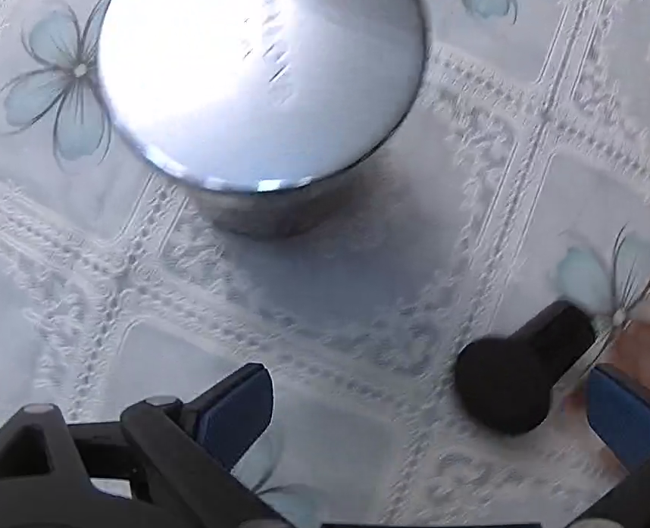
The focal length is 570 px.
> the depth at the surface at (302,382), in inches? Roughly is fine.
It's about 8 in away.
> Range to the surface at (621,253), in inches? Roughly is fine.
It's 9 in away.
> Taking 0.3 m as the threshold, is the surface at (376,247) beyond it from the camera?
No
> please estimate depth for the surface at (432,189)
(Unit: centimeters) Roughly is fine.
Maybe 22 cm.
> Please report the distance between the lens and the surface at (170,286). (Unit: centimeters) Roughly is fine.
That's 21 cm.
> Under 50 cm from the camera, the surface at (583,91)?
Yes
